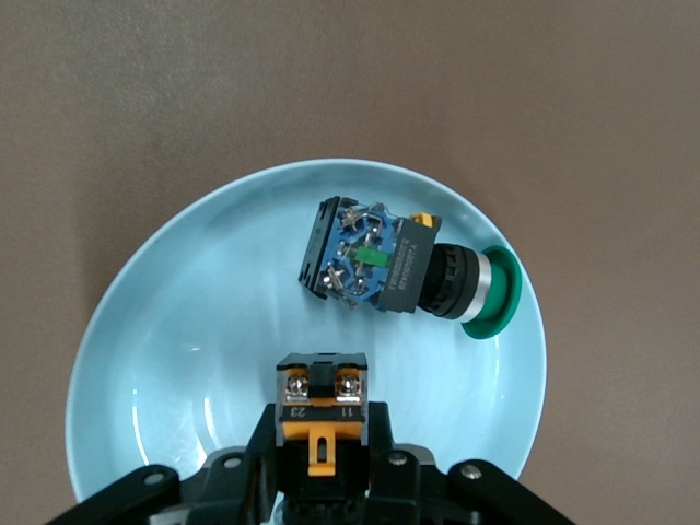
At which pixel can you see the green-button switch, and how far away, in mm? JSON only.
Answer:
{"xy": [400, 267], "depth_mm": 148}

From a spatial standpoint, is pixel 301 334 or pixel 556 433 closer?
pixel 301 334

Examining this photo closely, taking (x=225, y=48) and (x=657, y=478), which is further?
(x=657, y=478)

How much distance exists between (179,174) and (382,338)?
0.334 ft

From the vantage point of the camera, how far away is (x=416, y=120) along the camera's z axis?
0.176m

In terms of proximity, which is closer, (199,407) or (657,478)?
(199,407)

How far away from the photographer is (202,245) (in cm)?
15.1

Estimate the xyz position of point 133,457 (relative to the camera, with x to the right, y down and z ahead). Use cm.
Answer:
(-8.0, 6.9, 15.3)

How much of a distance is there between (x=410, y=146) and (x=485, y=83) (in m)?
0.045

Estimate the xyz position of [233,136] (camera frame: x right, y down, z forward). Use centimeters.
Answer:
(-4.4, -4.8, 15.6)

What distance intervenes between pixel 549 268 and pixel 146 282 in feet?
0.578

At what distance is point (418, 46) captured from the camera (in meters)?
0.173

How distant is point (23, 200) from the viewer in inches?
5.47

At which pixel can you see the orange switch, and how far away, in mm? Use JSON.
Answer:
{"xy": [319, 411], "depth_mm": 134}

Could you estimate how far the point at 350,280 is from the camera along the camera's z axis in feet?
0.478

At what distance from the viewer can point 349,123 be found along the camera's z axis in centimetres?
16.8

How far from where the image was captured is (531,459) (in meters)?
0.214

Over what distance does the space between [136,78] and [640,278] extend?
0.819 ft

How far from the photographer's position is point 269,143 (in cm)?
16.0

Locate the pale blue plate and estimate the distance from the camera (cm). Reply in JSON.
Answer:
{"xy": [143, 361], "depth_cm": 15.1}
